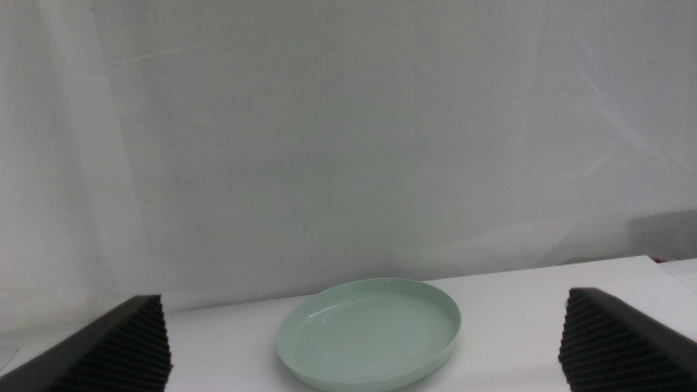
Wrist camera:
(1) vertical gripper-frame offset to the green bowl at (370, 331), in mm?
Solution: down: 236 mm
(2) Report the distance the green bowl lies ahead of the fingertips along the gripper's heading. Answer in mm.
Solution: 335 mm
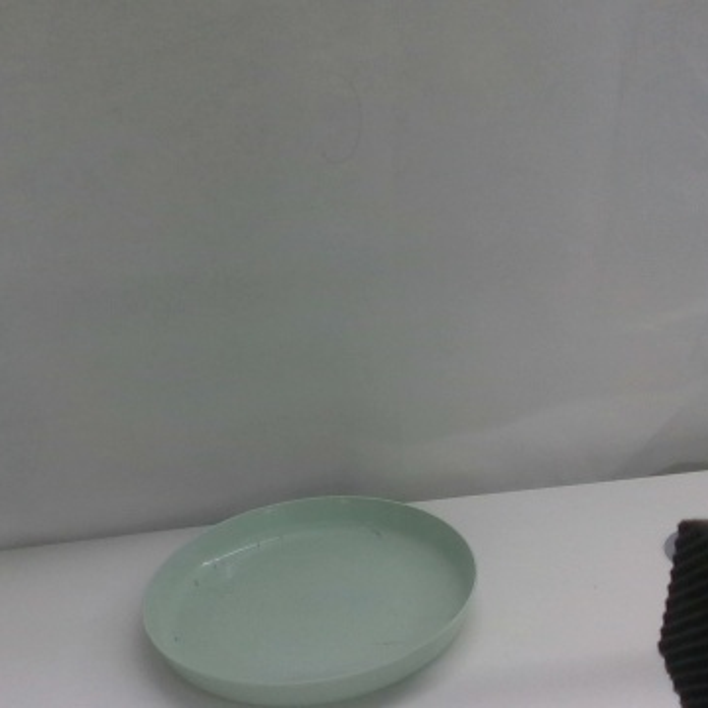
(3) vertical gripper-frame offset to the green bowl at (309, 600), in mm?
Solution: down: 232 mm
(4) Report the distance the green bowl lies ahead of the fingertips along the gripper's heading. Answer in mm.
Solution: 328 mm
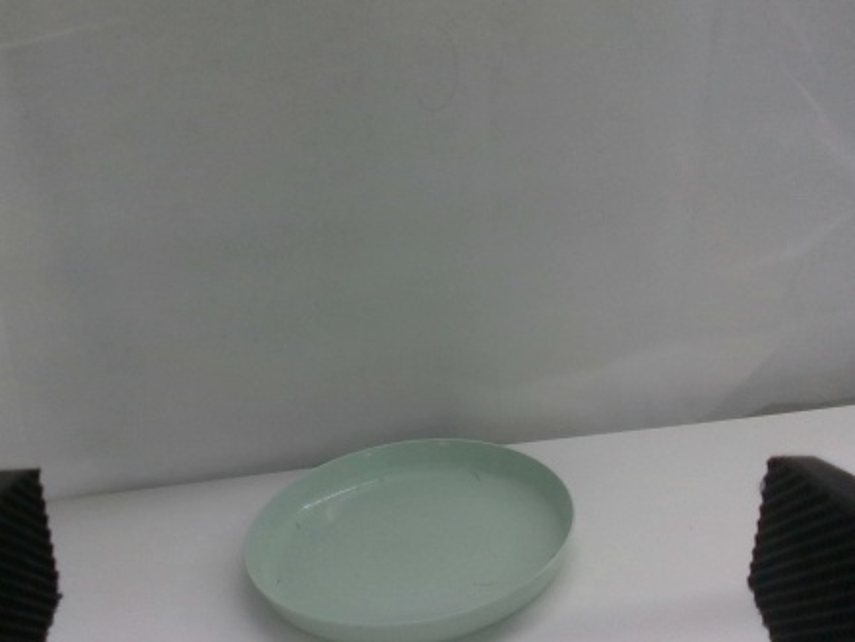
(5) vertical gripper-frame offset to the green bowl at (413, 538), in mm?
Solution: down: 235 mm
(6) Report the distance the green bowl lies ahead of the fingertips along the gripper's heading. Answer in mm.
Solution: 330 mm
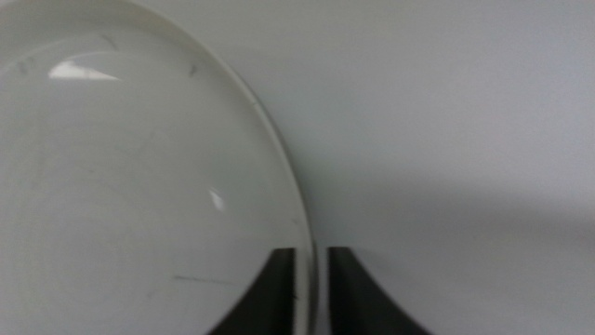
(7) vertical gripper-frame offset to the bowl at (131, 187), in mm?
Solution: up: 15 mm
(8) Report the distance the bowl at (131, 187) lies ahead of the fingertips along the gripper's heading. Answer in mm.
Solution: 32 mm
